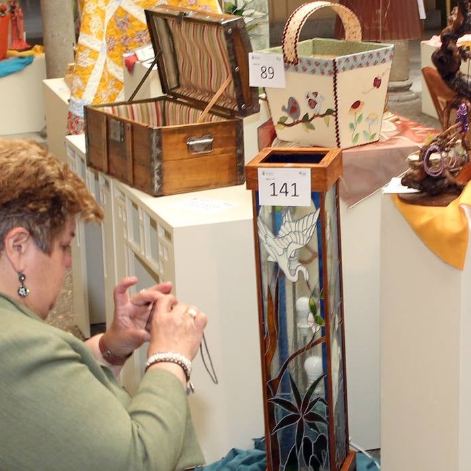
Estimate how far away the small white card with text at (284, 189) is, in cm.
298.2
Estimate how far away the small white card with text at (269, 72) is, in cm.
338.1
